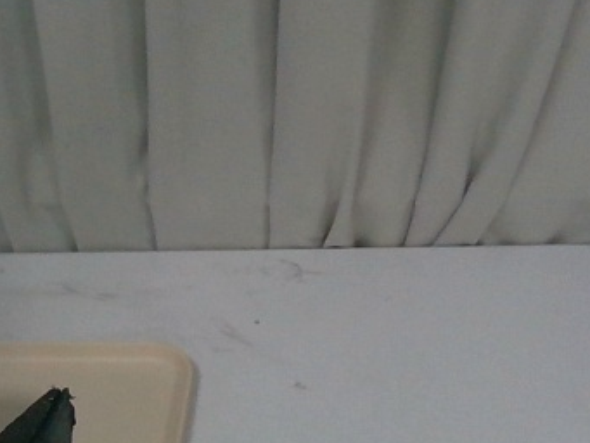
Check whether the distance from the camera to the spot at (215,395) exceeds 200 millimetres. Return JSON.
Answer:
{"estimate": true}
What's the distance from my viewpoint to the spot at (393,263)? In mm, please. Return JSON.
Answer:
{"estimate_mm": 627}
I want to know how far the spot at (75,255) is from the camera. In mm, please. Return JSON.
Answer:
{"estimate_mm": 627}
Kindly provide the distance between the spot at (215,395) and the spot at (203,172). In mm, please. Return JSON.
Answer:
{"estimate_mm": 189}
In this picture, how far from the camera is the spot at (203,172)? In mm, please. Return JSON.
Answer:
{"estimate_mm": 573}
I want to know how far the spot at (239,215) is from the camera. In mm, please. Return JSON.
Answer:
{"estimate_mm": 607}
